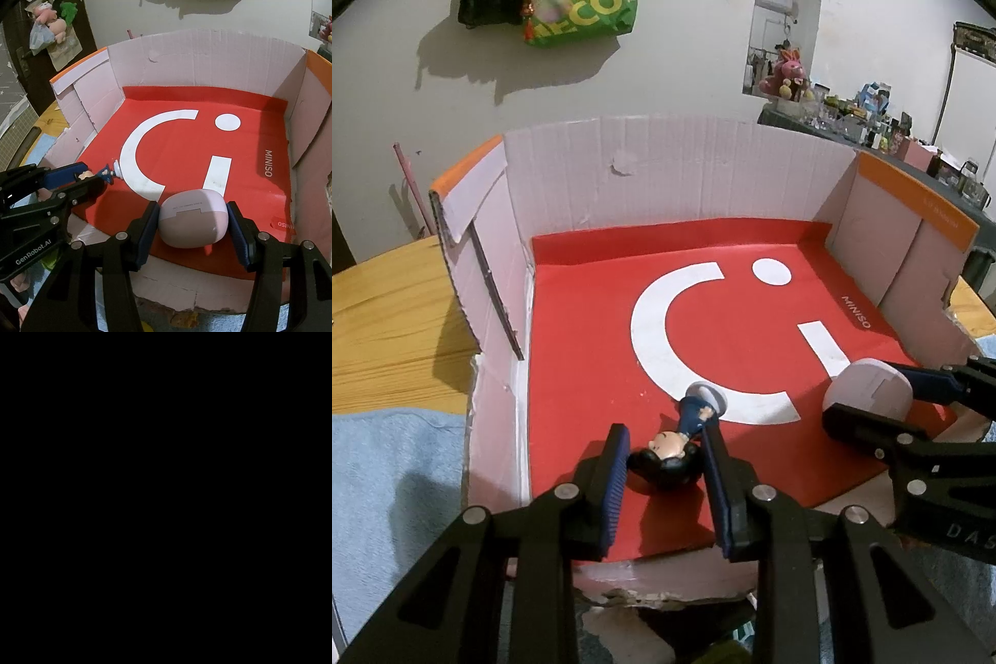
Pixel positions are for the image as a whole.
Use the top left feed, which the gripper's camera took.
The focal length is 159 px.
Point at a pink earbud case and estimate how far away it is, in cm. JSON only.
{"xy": [193, 221], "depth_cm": 9.7}
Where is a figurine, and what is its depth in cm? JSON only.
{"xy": [106, 175], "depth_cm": 14.1}
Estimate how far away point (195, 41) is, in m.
0.14
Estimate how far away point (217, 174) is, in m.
0.15
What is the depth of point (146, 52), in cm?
15.7
